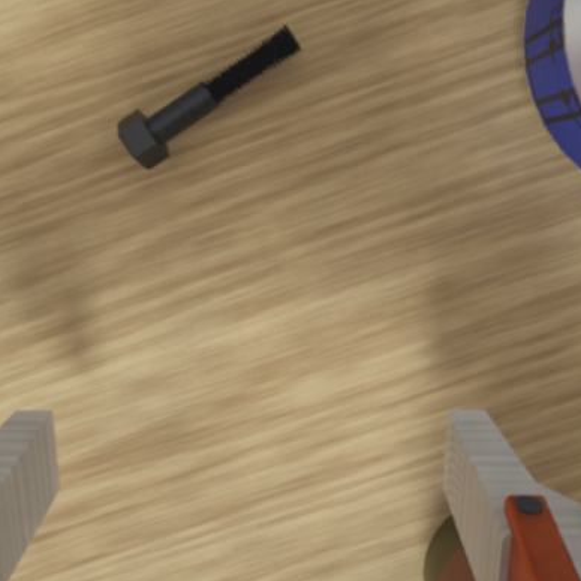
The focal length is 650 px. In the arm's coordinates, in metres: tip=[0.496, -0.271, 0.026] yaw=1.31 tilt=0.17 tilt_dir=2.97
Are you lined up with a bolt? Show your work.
Bolt: at (199, 101)
Spot straight below the gripper: (261, 400)
Error right in the image ≈ -0.015 m
Error up in the image ≈ 0.080 m
Image right, in the arm's axes = (cos(yaw), sin(yaw)) = (cos(1.31), sin(1.31)) = (0.258, 0.966)
Image up, in the arm's axes = (-sin(yaw), cos(yaw)) = (-0.966, 0.258)
Move = error right × image right + error up × image up = -0.015 × (0.258, 0.966) + 0.080 × (-0.966, 0.258) = (-0.081, 0.006) m
New position = tip + move = (0.496, -0.271) + (-0.081, 0.006) = (0.415, -0.265) m
Length of the move = √((-0.081)² + 0.006²) = 0.081 m
Lined up (within 0.02 m)? 0.081 ≥ 0.02, so no
